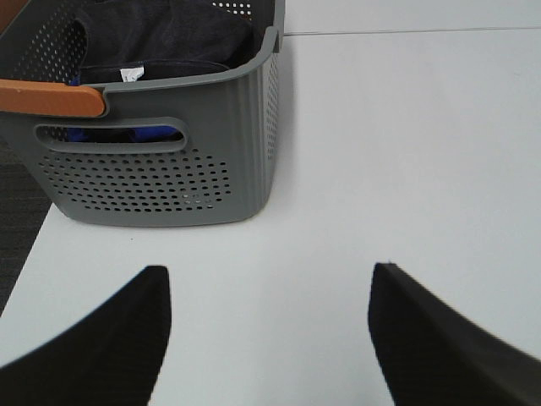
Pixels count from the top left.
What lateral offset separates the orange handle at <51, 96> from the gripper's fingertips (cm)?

14.9cm left

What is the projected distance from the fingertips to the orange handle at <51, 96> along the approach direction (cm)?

19.8cm

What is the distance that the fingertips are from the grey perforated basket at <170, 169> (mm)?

265mm

